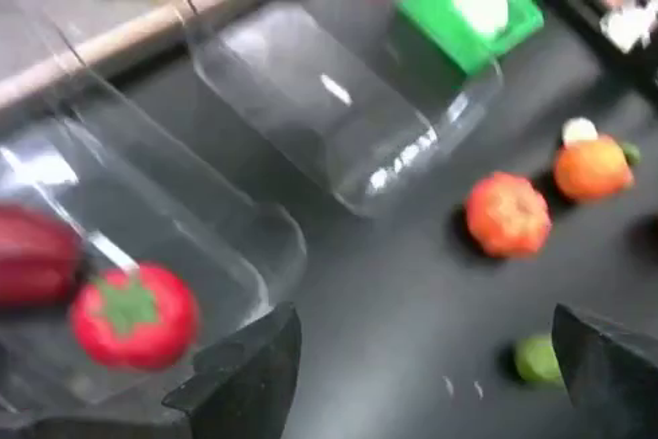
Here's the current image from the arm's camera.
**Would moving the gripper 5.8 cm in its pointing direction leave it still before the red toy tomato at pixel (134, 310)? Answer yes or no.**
yes

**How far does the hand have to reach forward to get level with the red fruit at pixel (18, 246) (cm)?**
14.8 cm

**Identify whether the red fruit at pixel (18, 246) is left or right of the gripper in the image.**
left

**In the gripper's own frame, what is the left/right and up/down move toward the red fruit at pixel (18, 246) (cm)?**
left: 23.7 cm and down: 3.4 cm

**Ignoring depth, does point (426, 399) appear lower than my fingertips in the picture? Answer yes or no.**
yes

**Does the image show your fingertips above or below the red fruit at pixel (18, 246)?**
below

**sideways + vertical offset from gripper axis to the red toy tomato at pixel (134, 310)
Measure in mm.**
left: 166 mm and down: 71 mm

